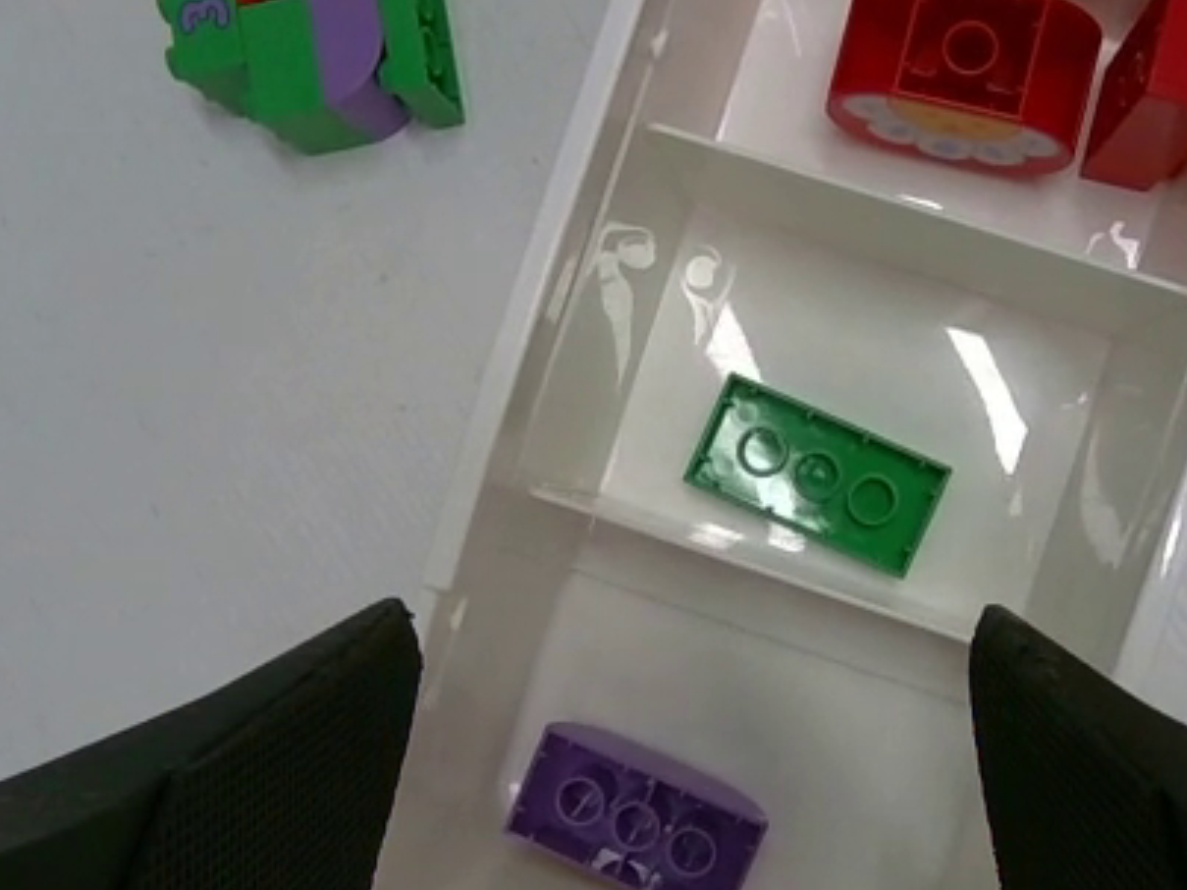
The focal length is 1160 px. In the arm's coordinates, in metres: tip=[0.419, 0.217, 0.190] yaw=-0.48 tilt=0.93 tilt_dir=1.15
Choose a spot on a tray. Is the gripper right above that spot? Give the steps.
Tray: pixel (590, 222)
Where the gripper would land: (763, 589)
Error right in the image ~ -0.033 m
Error up in the image ~ 0.080 m
Image right, in the arm's axes = (cos(yaw), sin(yaw)) = (cos(-0.48), sin(-0.48)) = (0.887, -0.462)
Image up, in the arm's axes = (-sin(yaw), cos(yaw)) = (0.462, 0.887)
Move = error right * image right + error up * image up = -0.033 * (0.887, -0.462) + 0.080 * (0.462, 0.887) = (0.008, 0.086) m
Goal = tip + move = (0.419, 0.217) + (0.008, 0.086) = (0.427, 0.303) m
Length of the move = sqrt(0.008**2 + 0.086**2) = 0.086 m
Lined up (within 0.02 m)? 0.086 >= 0.02, so no
